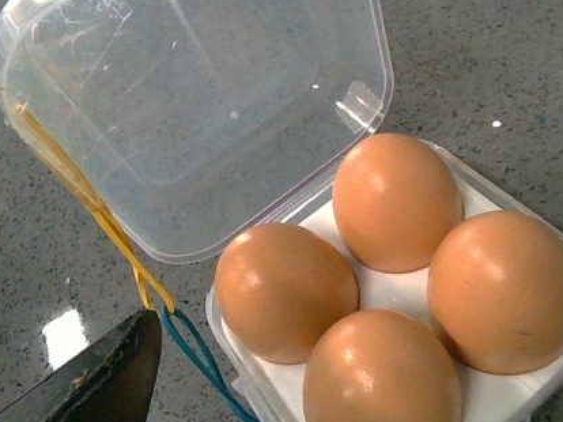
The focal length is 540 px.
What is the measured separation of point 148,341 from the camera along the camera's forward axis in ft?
0.319

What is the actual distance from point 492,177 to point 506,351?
10.4 centimetres

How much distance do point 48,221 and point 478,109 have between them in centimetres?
23.9

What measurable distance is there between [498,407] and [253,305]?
0.077 m

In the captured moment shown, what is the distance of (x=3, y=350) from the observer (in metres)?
0.266

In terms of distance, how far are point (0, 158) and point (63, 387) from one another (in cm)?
33.9

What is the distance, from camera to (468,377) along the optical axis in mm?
153

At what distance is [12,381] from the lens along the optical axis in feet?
0.828

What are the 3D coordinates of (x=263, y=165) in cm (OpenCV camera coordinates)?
(-0.8, -2.1, 25.4)

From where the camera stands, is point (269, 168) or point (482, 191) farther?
point (269, 168)

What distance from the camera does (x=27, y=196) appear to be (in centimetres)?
33.6

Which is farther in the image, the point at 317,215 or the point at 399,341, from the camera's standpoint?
the point at 317,215

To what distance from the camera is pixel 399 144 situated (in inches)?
7.37

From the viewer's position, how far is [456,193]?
0.185m

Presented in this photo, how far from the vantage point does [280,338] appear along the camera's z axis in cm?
16.9

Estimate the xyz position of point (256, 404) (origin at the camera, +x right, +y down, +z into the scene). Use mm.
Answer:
(-8, 60, 169)

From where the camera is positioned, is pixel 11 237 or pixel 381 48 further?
pixel 11 237
